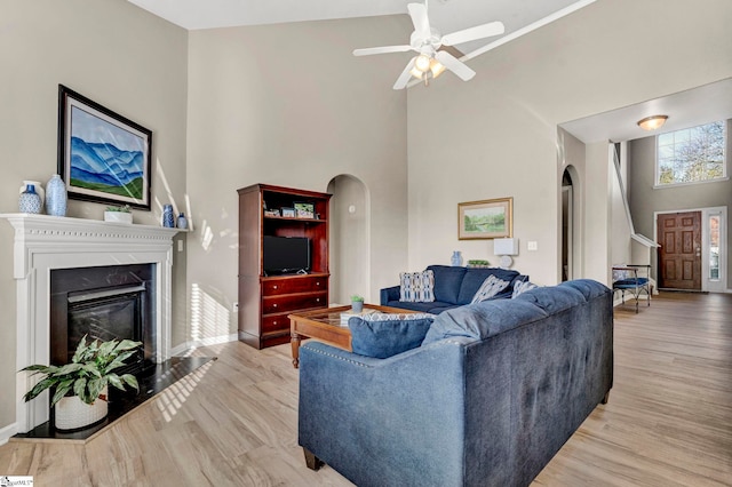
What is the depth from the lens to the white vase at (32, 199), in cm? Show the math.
Edges: (30, 181), (30, 213)
Physical size parallel to the image plane ~ 20.4 cm
Size in the image = 213 - 181 = 32 px
Focal length ~ 360 px
Distance = focal length * physical size / size in the image = 360 * 20.4 / 32 = 229.5 cm
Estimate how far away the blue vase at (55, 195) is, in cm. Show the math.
Edges: (56, 173), (56, 216)
Physical size parallel to the image plane ~ 28.4 cm
Size in the image = 216 - 173 = 43 px
Distance = focal length * physical size / size in the image = 360 * 28.4 / 43 = 237.8 cm
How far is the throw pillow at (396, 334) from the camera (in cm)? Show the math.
Edges: (347, 323), (433, 322)
Physical size parallel to the image plane ~ 38.7 cm
Size in the image = sqrt((433 - 347)**2 + (323 - 322)**2) = 86 px
Distance = focal length * physical size / size in the image = 360 * 38.7 / 86 = 162.0 cm
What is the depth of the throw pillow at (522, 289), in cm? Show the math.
Edges: (511, 298), (537, 285)
Physical size parallel to the image plane ~ 27.5 cm
Size in the image = sqrt((537 - 511)**2 + (298 - 285)**2) = 29 px
Distance = focal length * physical size / size in the image = 360 * 27.5 / 29 = 341.4 cm
